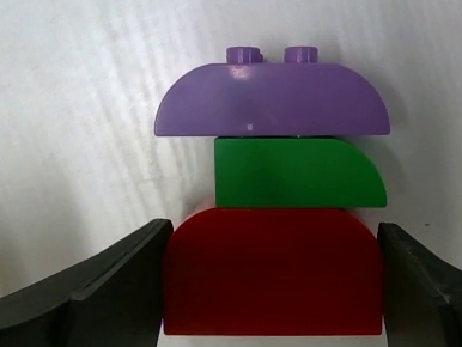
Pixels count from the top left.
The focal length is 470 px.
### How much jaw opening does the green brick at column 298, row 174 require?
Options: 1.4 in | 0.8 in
0.8 in

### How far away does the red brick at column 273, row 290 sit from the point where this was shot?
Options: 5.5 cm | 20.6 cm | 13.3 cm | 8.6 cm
13.3 cm

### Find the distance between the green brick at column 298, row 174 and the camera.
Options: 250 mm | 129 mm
129 mm

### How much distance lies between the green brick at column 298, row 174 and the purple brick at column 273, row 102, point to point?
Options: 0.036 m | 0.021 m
0.021 m

